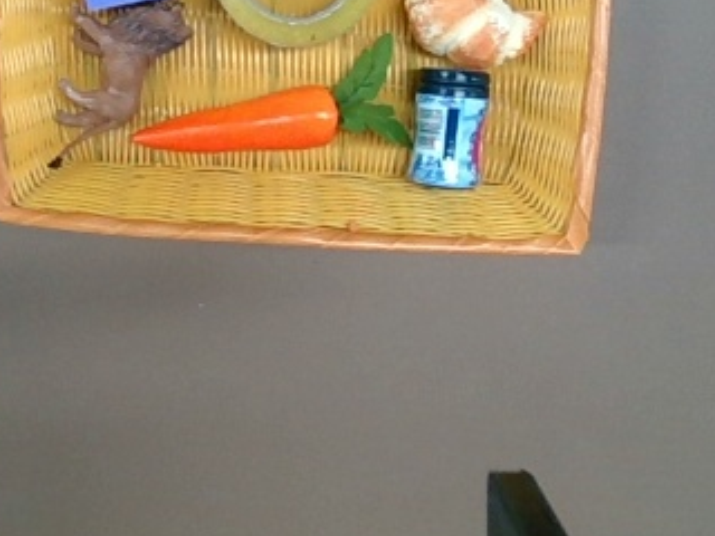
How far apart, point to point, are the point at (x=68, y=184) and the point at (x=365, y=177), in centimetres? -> Approximately 20.5 centimetres
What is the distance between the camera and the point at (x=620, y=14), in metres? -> Approximately 0.602 metres
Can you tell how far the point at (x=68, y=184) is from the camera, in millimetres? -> Approximately 567 millimetres
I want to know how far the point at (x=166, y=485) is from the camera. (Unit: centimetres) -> Approximately 66.2 centimetres
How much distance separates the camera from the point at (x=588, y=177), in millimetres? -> Approximately 573 millimetres
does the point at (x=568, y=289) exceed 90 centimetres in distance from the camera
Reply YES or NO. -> NO
